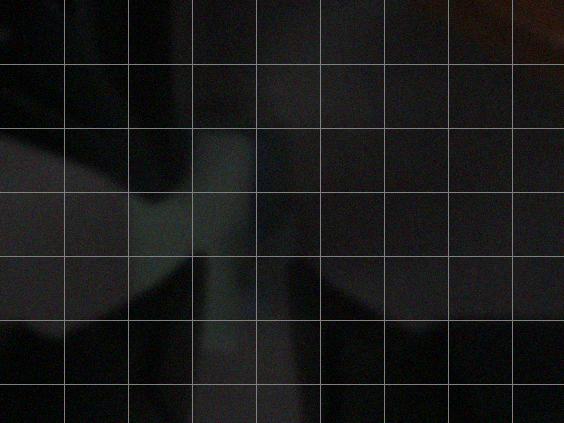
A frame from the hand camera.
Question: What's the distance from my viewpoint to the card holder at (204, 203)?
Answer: Roughly 16 cm from the viewpoint.

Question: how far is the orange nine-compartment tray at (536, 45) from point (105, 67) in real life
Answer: It's about 12 cm.

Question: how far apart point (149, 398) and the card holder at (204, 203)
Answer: It comes to 10 cm.

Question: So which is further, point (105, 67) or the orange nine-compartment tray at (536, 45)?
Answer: Probably the orange nine-compartment tray at (536, 45).

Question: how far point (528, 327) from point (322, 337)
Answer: Just about 4 cm.

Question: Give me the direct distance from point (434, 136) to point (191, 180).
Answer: Straight line: 10 cm.

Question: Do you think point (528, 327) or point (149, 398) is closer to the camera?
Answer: Point (528, 327), it seems.

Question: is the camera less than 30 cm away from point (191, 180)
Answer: yep

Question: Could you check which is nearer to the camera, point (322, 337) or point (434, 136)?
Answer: The closer one is point (322, 337).

